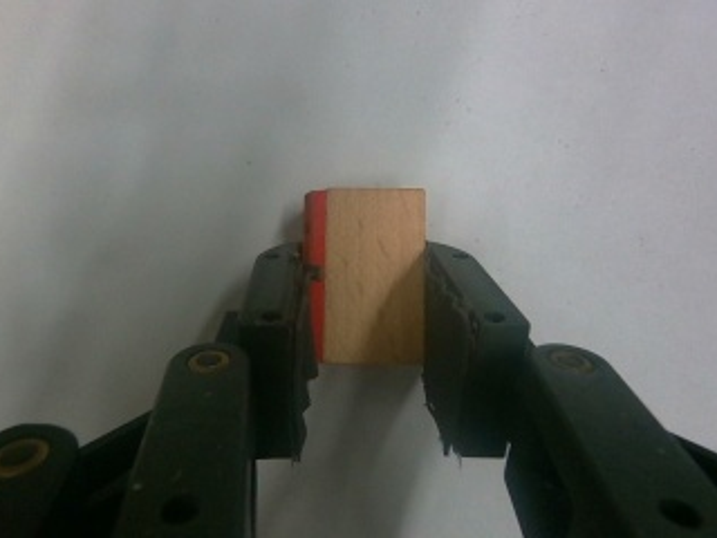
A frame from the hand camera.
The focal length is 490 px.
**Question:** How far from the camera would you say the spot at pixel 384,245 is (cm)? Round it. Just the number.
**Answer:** 9

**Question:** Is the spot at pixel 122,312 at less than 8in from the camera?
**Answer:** yes

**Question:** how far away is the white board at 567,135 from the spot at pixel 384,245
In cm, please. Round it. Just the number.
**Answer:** 6

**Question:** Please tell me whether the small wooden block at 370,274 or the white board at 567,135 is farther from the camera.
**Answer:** white board

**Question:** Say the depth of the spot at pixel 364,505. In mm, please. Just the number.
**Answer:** 108

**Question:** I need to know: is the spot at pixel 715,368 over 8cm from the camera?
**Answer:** yes

